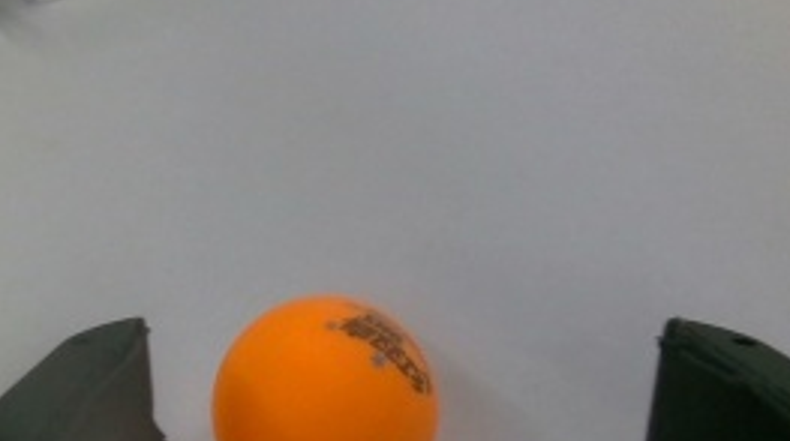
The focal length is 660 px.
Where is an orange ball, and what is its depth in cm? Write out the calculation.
Position in the image: (325, 409)
Edges: (214, 411), (437, 411)
Span in the image = 437 − 214 = 223 px
Actual span ≈ 3.9 cm
Distance from the camera = focal length × actual span ÷ span in the image = 660 × 3.9 ÷ 223 = 11.5 cm
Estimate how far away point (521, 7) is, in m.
0.250
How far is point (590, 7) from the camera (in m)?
0.245
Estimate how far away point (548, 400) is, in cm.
13.7
